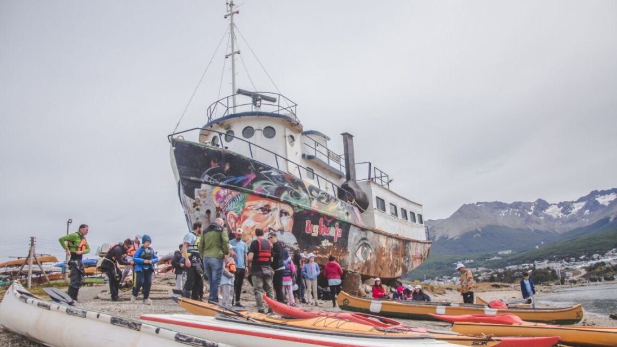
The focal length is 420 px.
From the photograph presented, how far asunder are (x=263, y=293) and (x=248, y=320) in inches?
122

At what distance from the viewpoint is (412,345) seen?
4.25 metres

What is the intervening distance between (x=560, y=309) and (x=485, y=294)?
95.4ft

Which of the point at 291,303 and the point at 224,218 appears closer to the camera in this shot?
the point at 291,303

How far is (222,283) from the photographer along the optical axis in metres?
8.36

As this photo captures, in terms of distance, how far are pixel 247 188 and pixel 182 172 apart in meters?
2.04

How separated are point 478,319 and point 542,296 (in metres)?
36.5

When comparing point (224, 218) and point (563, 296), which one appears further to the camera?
point (563, 296)

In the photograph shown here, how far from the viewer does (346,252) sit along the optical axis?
16.0 meters

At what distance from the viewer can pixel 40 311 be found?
535 cm

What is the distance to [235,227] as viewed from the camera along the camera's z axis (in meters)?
12.8

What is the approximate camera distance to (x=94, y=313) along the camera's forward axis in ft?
15.6

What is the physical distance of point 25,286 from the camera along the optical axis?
17.1 meters

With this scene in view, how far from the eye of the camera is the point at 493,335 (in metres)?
6.34

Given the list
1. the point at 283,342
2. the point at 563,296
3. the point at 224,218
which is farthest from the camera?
the point at 563,296

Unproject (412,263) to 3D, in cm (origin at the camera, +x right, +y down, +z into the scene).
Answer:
(577, 503, 2327)

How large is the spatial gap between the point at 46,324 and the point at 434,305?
8.24 metres

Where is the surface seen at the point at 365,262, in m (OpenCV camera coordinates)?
(2.34, 3.70, 17.30)

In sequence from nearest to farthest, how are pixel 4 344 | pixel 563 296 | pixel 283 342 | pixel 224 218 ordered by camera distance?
1. pixel 283 342
2. pixel 4 344
3. pixel 224 218
4. pixel 563 296

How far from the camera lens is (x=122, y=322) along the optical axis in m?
4.45

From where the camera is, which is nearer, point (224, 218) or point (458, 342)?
point (458, 342)

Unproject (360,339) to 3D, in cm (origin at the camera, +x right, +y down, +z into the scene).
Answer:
(53, 170, 428)

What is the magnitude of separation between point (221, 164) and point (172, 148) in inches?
63.3
